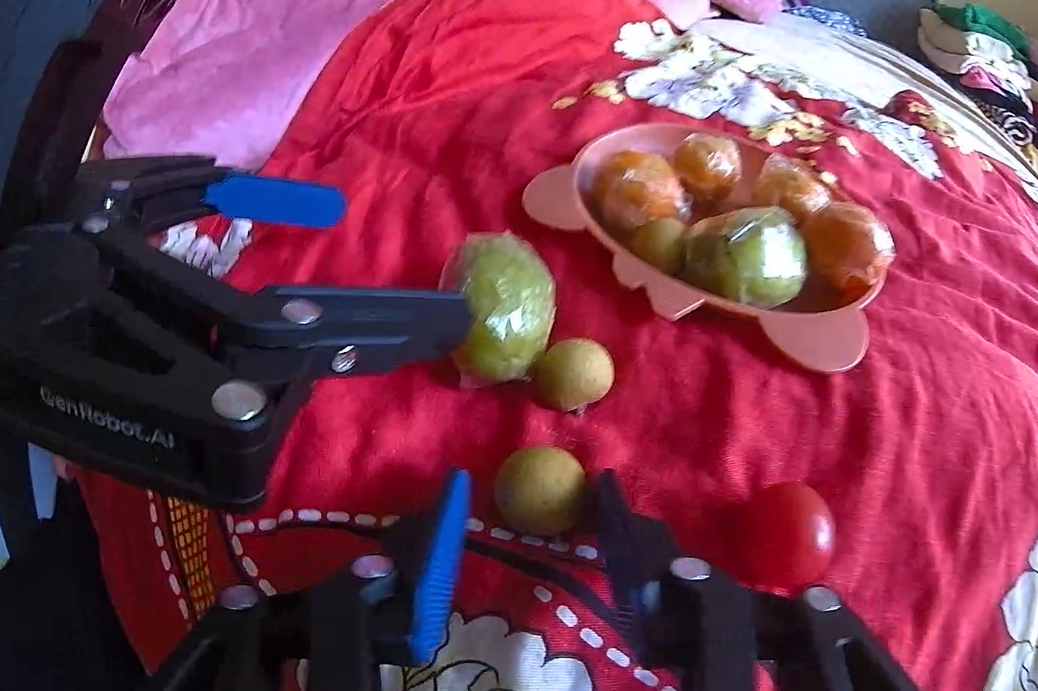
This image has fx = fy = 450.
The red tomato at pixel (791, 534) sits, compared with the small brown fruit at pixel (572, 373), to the right in the photo.
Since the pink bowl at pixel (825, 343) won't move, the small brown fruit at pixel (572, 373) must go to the right in the image to meet it.
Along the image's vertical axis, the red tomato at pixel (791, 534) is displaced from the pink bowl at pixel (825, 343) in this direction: down.
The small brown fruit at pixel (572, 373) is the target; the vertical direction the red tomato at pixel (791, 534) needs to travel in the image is up.
